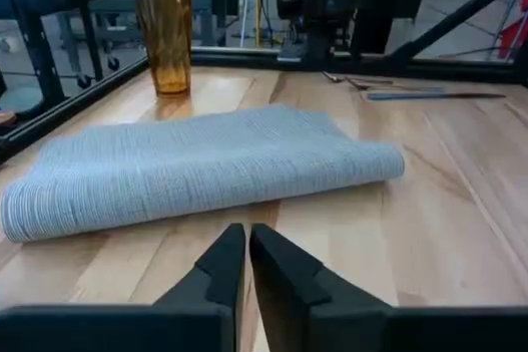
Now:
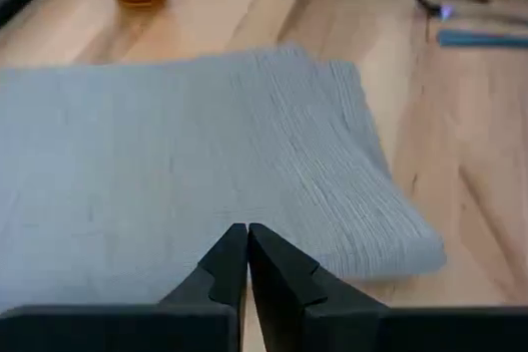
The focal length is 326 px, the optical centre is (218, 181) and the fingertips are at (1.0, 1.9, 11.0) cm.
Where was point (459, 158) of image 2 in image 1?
[401, 142]
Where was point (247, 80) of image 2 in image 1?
[255, 118]
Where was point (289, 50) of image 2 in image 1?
[277, 106]
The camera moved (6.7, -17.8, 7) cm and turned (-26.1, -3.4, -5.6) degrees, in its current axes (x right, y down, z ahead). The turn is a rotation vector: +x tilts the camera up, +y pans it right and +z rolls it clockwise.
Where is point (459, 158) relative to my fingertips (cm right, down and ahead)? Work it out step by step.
Match in image 1: (401, 142)
Lens distortion: small
Corrected for the turn = (401, 142) rotated by (26.1, 3.4, 5.6) degrees = (474, -10)
Disparity in y = -10 - 158 = -168 px
Pixels from centre = -10 - 181 = -191 px
Depth = (focal length * move down - pixels from centre * move ahead) / disparity = (326 * (-17.8) - (-191) * 7) / (-168) = (-5802.8 - (-1337)) / (-168) = -4465.8 / (-168) = 26.6 cm
Right of the camera: about 20.0 cm
Down from the camera: about -1.8 cm
From the fingertips = (right, down, depth) - fingertips = (20.0, -1.8, 26.6) - (1.0, 1.9, 11.0) = (19.0, -3.7, 15.6) cm
Between the fingers? no
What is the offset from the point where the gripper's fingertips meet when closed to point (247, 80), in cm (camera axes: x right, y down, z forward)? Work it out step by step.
Match in image 1: (255, 118)
Lens distortion: small
Corrected for the turn = (255, 118) rotated by (26.1, 3.4, 5.6) degrees = (302, -60)
Disparity in y = -60 - 80 = -140 px
Pixels from centre = -60 - 181 = -241 px
Depth = (focal length * move down - pixels from centre * move ahead) / disparity = (326 * (-17.8) - (-241) * 7) / (-140) = (-5802.8 - (-1687)) / (-140) = -4115.8 / (-140) = 29.4 cm
Right of the camera = (x - centre x) * depth / focal length = (247 - 218) * 29.4 / 326 = 2.6 cm
Down from the camera = (y - centre y) * depth / focal length = (80 - 181) * 29.4 / 326 = -9.1 cm
From the fingertips = (right, down, depth) - fingertips = (2.6, -9.1, 29.4) - (1.0, 1.9, 11.0) = (1.6, -11.0, 18.4) cm
Between the fingers? no
